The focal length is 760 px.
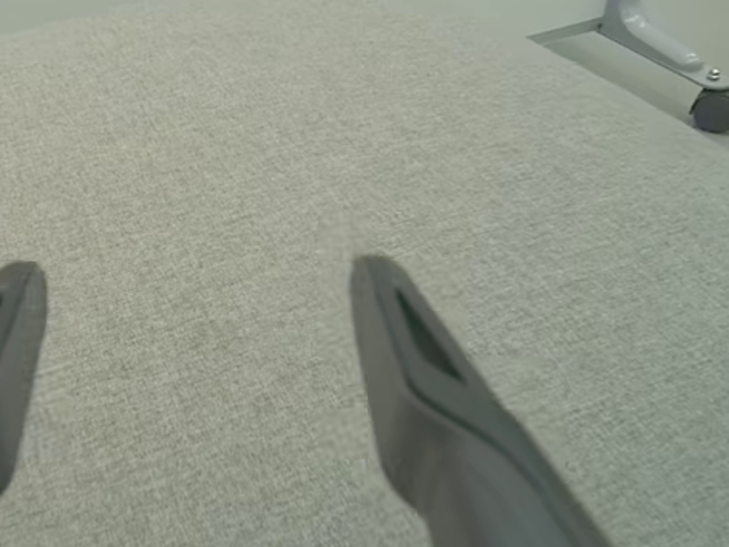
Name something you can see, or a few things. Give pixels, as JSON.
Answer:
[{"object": "castor", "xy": [709, 108]}]

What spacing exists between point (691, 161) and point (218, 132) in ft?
0.621

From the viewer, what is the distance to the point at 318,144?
0.330m

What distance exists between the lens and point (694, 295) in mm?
277

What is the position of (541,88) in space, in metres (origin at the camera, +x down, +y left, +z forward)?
(-0.086, -0.080, 0.381)

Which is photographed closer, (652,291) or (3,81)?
(652,291)

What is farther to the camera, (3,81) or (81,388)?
(3,81)

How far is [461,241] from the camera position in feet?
0.944

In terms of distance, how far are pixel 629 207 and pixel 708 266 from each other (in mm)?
34

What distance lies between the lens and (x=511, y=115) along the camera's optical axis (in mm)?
359

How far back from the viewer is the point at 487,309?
26.3cm

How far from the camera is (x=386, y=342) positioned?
95 mm

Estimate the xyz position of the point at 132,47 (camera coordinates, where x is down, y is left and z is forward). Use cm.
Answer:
(-12.7, 12.8, 40.7)

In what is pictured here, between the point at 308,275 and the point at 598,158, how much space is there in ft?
0.456

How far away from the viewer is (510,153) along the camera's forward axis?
1.094ft

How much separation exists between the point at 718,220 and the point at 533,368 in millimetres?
108

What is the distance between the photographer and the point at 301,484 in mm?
210
